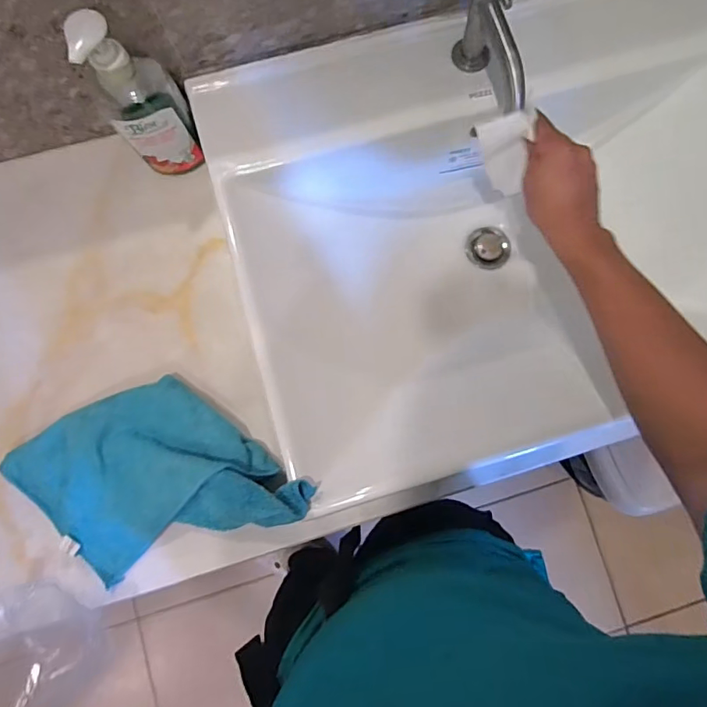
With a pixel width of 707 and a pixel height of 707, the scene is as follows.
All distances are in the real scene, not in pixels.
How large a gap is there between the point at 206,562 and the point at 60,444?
196 millimetres

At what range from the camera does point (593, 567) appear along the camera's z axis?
4.208 feet

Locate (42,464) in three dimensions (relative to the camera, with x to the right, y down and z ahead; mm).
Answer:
(-317, 112, 538)

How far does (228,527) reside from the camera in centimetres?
49.3

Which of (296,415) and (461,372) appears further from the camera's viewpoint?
(461,372)

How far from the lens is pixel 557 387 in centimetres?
52.7

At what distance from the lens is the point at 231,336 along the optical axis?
0.565 meters

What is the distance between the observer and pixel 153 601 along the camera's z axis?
4.416 feet

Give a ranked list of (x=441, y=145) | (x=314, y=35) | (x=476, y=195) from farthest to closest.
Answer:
1. (x=476, y=195)
2. (x=441, y=145)
3. (x=314, y=35)

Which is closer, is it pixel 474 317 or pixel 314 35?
pixel 314 35

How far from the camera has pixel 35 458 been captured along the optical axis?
54.0 cm

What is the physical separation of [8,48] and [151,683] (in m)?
1.435

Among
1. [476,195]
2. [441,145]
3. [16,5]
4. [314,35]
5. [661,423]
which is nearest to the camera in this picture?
[661,423]

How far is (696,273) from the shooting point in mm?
581

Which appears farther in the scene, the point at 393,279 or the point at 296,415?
the point at 393,279

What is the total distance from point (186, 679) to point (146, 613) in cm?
19.7

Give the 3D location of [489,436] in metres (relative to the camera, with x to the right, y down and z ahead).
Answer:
(0.148, 0.089, 0.527)

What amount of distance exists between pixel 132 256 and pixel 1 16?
0.783 feet

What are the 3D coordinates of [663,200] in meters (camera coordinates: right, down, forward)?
(0.388, -0.191, 0.584)

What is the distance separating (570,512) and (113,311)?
4.040ft

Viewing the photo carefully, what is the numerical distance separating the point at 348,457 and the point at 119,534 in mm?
248

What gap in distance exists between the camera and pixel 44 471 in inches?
21.19

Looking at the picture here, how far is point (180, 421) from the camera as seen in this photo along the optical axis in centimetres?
52.2
